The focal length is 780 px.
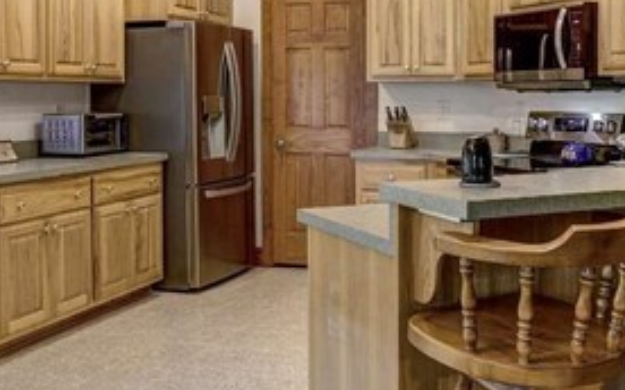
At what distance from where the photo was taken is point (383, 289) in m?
2.07

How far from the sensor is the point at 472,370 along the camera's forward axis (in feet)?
5.57

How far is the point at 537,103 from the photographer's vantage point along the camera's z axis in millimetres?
4947

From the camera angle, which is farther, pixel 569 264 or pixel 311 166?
pixel 311 166

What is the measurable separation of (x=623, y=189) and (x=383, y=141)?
147 inches

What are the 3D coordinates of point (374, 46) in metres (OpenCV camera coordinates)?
(0.43, -1.02, 5.25)

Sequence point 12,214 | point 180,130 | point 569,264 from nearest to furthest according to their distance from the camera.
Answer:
point 569,264 → point 12,214 → point 180,130

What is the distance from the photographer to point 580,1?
159 inches

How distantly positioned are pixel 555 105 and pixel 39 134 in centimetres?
325

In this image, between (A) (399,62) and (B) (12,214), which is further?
(A) (399,62)

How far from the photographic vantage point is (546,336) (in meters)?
1.77

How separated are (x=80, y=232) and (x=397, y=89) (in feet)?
7.89

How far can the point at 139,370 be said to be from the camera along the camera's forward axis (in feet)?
12.5

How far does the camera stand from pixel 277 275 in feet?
18.6

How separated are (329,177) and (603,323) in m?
4.01

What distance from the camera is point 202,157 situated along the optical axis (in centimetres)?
520

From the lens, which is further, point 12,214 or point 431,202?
point 12,214

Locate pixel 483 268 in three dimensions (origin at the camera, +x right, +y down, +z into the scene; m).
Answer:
(0.46, 0.19, 2.08)

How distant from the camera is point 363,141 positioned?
5.68 m

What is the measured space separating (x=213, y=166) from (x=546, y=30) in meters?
2.37

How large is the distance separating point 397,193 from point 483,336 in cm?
39

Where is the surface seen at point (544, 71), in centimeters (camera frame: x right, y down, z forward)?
(129, -68, 419)

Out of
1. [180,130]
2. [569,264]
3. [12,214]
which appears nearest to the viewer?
[569,264]
